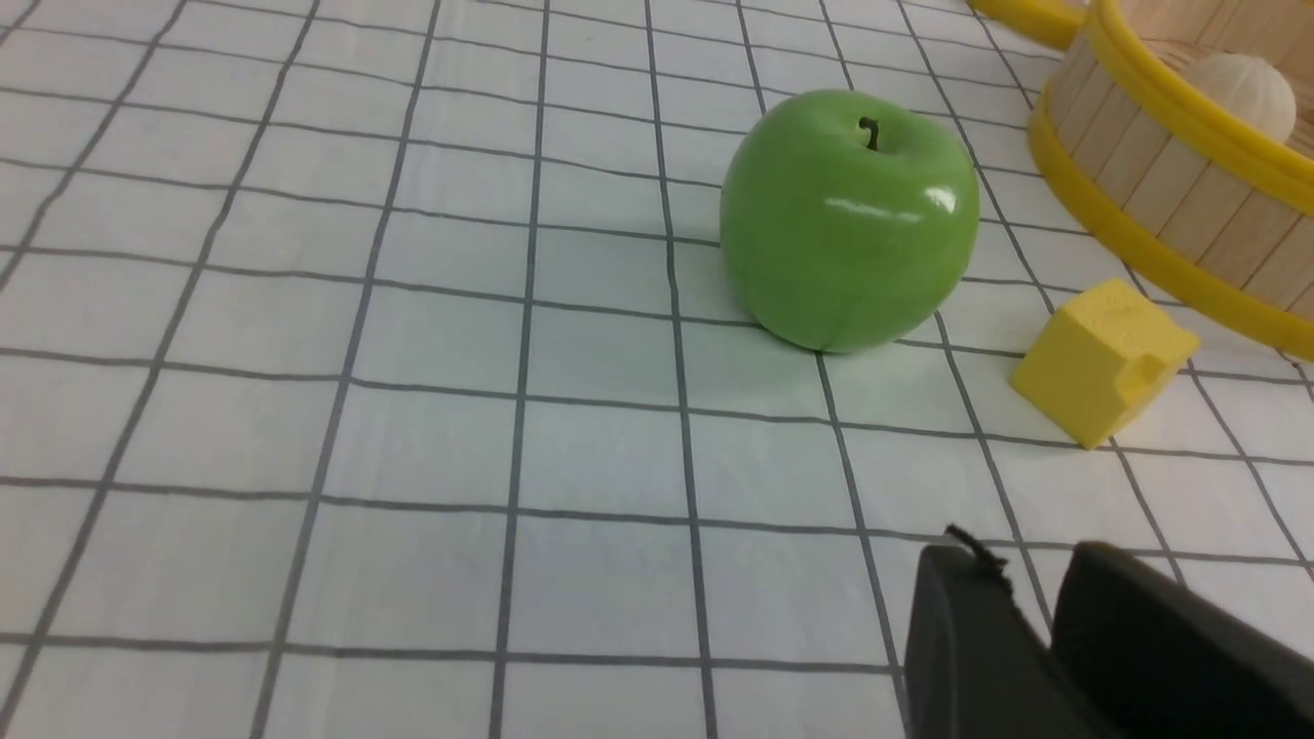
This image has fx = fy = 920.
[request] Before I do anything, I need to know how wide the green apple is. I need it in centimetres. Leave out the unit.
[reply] 7.6
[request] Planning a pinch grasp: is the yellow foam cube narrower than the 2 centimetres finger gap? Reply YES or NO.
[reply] NO
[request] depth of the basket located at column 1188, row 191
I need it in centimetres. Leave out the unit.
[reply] 35.2
